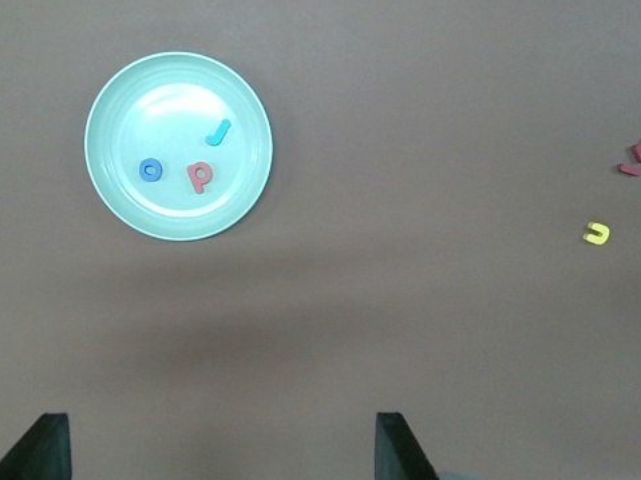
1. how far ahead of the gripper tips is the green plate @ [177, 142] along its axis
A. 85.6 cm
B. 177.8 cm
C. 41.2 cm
C
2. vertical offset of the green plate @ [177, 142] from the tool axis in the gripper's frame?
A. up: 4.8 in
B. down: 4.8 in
A
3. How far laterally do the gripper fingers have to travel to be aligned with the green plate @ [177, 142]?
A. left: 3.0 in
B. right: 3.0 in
A
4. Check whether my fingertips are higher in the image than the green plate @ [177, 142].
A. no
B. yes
A
